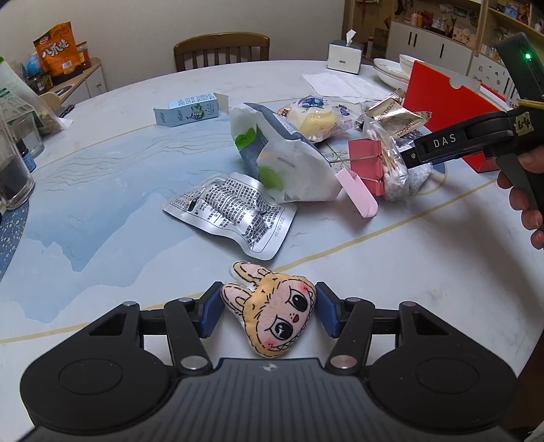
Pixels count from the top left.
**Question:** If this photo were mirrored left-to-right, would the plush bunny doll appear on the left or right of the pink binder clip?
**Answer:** right

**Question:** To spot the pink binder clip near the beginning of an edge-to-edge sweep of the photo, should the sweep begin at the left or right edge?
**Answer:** right

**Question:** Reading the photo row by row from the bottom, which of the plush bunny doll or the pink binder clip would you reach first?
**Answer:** the plush bunny doll

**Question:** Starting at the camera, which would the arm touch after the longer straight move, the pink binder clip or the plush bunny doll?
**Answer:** the pink binder clip

